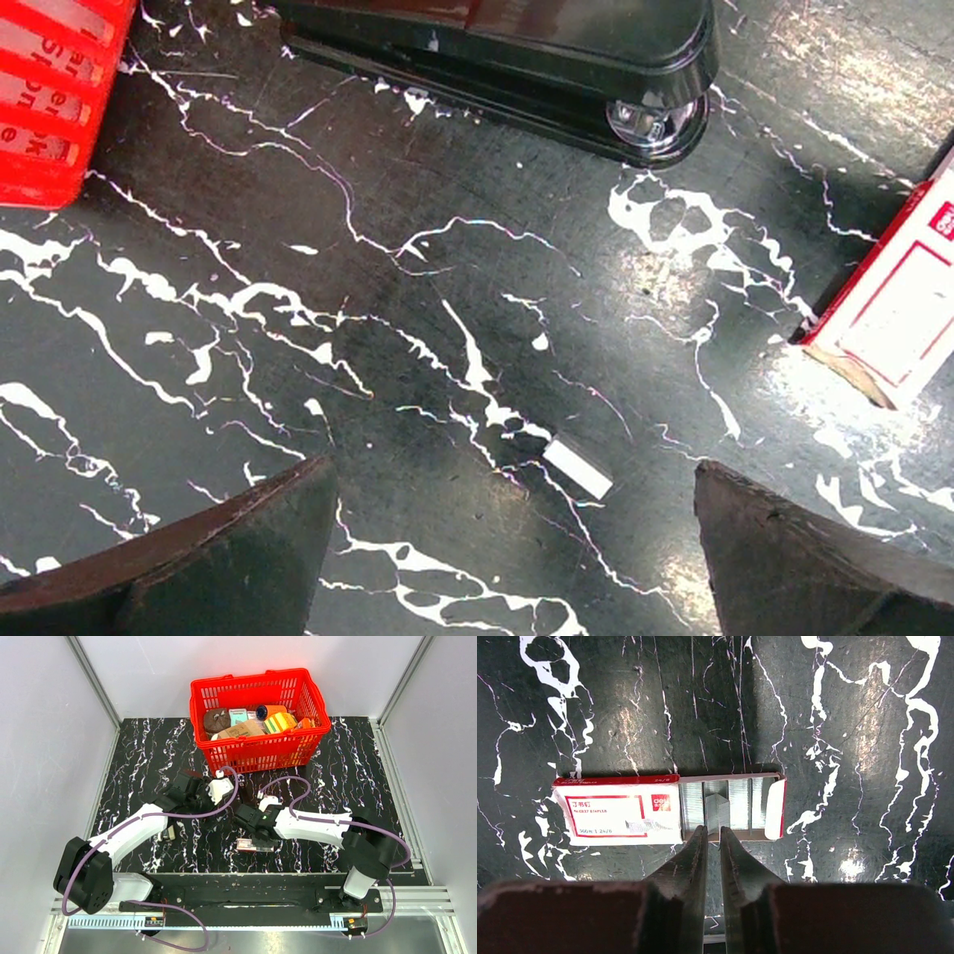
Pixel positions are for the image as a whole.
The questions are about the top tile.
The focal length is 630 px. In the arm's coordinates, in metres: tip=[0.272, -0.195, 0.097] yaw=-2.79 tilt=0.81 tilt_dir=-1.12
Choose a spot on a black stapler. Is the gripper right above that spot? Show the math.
Black stapler: at (501, 49)
Going straight down, the gripper lands at: (536, 431)
Error right in the image: about -0.007 m
Error up in the image: about 0.111 m
Image right, in the arm's axes = (cos(yaw), sin(yaw)) = (cos(-2.79), sin(-2.79)) = (-0.939, -0.344)
Image up, in the arm's axes = (-sin(yaw), cos(yaw)) = (0.344, -0.939)
Move = error right * image right + error up * image up = -0.007 * (-0.939, -0.344) + 0.111 * (0.344, -0.939) = (0.045, -0.102) m
Target = tip + move = (0.272, -0.195) + (0.045, -0.102) = (0.317, -0.297) m
Length of the move = sqrt(0.045^2 + (-0.102)^2) = 0.111 m
Lined up (within 0.02 m)? 0.111 >= 0.02, so no
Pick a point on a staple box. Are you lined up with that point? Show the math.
Staple box: at (925, 291)
Going straight down, the gripper lands at: (536, 431)
Error right in the image: about 0.130 m
Error up in the image: about 0.051 m
Image right, in the arm's axes = (cos(yaw), sin(yaw)) = (cos(-2.79), sin(-2.79)) = (-0.939, -0.344)
Image up, in the arm's axes = (-sin(yaw), cos(yaw)) = (0.344, -0.939)
Move = error right * image right + error up * image up = 0.130 * (-0.939, -0.344) + 0.051 * (0.344, -0.939) = (-0.105, -0.093) m
Target = tip + move = (0.272, -0.195) + (-0.105, -0.093) = (0.167, -0.288) m
Length of the move = sqrt((-0.105)^2 + (-0.093)^2) = 0.140 m
Lined up (within 0.02 m)? 0.140 >= 0.02, so no
